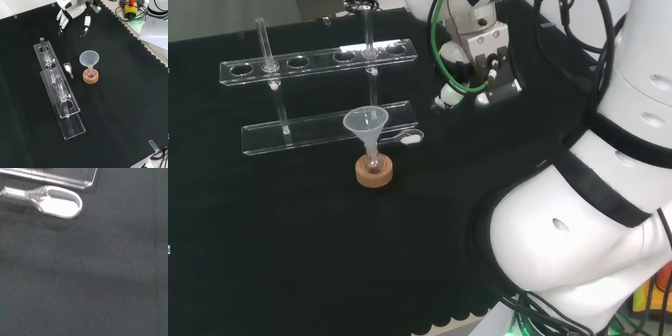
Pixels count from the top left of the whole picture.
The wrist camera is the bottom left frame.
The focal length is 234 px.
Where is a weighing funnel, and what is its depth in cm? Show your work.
Location: (57, 203)
Edge pixels: (3, 188), (81, 207)
Apparent size = sqrt((81 - 3)^2 + (207 - 188)^2) = 80 px
True size: about 10.8 cm
Depth = focal length * true size / apparent size = 234 * 10.8 / 80 = 31.6 cm
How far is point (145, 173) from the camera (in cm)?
36.8
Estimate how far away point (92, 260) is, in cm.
27.4
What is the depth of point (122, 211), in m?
0.320
